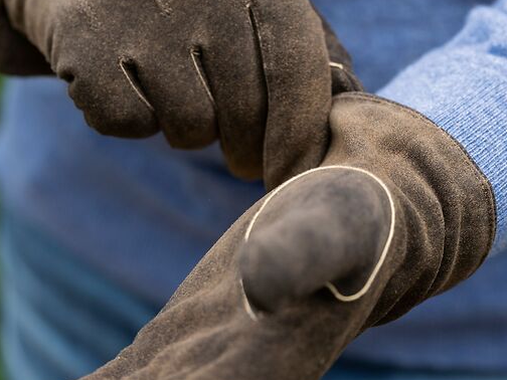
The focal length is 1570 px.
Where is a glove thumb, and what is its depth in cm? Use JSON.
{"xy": [314, 237], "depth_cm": 54.3}
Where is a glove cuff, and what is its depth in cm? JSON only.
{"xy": [418, 199], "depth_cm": 60.3}
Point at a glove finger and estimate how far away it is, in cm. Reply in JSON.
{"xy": [292, 81], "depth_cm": 64.9}
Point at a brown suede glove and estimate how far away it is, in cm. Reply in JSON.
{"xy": [269, 303], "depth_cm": 55.0}
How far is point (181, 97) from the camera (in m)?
0.655
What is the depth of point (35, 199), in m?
0.955
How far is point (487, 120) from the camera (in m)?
0.633
